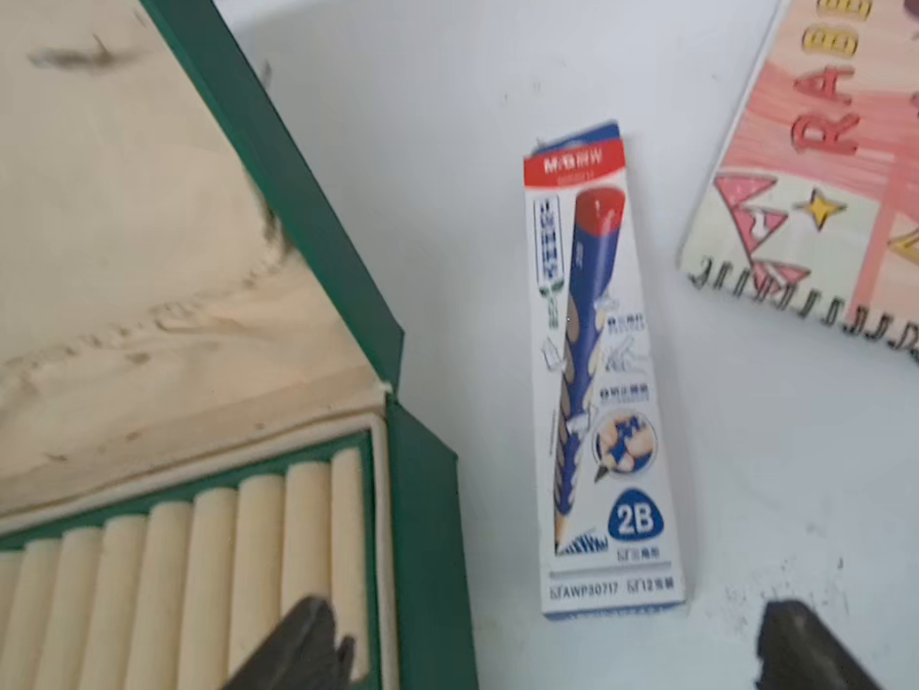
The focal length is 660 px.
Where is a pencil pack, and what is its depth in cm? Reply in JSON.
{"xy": [605, 496], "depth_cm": 22.8}
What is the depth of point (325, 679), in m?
0.10
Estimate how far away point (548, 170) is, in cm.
30.1
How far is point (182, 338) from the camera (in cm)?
21.1
